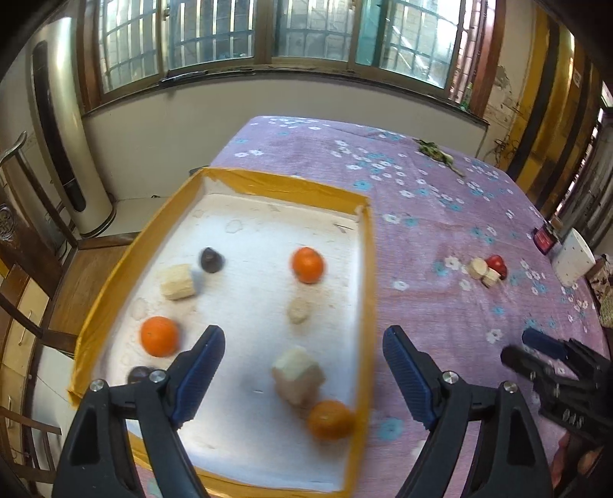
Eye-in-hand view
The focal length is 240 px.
Question: How wide is the small orange fruit at (307, 261) where the fingers would close on it? Use a full sentence.
Answer: In reality, the small orange fruit at (307, 261) is 3.0 cm wide.

